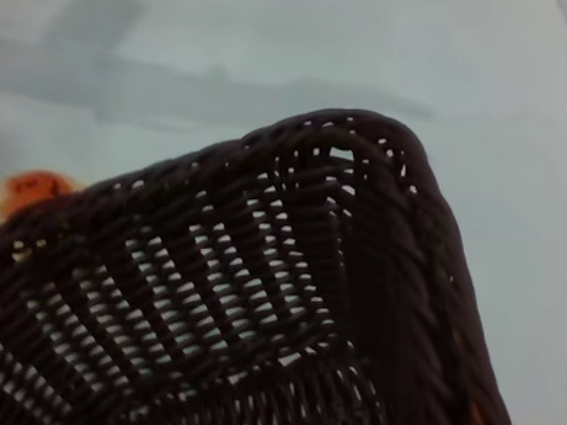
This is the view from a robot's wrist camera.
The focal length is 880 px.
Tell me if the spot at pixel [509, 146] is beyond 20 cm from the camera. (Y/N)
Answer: Y
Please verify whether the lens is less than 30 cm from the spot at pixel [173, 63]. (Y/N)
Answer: N
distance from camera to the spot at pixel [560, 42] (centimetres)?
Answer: 73.5 cm
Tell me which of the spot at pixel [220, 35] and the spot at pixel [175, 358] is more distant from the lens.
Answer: the spot at pixel [220, 35]
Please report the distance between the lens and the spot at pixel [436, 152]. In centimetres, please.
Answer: 59.7 cm
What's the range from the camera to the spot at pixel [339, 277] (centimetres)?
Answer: 40.6 cm
